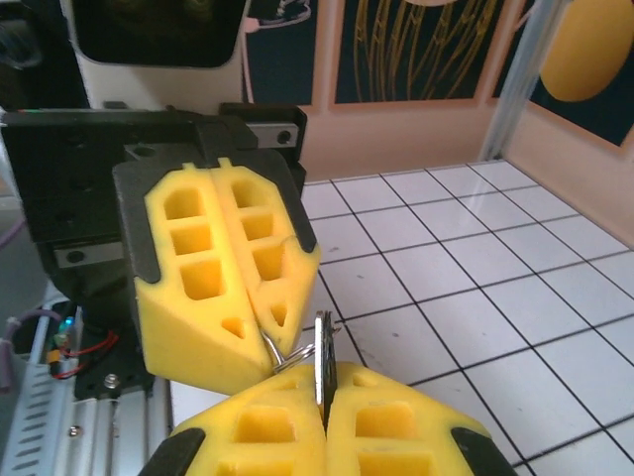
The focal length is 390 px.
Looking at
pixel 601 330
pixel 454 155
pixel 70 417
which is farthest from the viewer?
pixel 454 155

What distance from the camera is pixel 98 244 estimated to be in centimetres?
14.2

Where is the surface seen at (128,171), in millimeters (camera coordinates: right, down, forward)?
(-52, -19, 107)

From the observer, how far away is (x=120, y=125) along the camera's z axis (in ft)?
0.382

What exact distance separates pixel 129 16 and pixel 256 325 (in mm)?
89

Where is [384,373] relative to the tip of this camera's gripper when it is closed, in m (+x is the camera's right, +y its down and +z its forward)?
(0.071, 0.105, 0.324)

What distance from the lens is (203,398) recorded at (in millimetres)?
380

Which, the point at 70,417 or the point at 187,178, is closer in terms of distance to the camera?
the point at 187,178

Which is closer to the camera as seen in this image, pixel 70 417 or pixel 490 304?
pixel 70 417

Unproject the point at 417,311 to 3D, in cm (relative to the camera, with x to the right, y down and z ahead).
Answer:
(12.6, 8.7, 48.7)

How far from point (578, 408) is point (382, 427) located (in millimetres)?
440

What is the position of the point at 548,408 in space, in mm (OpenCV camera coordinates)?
(238, 170, 399)

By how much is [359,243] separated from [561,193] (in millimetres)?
457

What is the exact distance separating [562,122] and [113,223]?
841 mm

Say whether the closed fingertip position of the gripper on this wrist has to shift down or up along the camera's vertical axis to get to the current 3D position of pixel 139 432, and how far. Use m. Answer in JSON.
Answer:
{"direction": "down", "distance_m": 0.137}

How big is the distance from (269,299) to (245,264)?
1.2 centimetres

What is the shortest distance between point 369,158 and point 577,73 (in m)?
0.397

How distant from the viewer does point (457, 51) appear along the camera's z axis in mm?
724

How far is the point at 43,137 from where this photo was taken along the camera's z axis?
10.8 centimetres

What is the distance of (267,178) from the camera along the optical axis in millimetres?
122

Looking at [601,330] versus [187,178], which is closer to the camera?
[187,178]

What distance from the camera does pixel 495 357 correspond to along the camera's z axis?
1.451 ft

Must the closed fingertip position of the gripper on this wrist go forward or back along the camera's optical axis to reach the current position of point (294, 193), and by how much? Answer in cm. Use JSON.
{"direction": "forward", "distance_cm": 3.0}

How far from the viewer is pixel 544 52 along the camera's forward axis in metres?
0.746

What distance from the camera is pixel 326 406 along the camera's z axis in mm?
73

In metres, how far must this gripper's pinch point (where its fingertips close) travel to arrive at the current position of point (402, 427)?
0.026

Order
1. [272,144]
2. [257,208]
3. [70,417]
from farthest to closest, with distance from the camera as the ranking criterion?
[70,417]
[272,144]
[257,208]
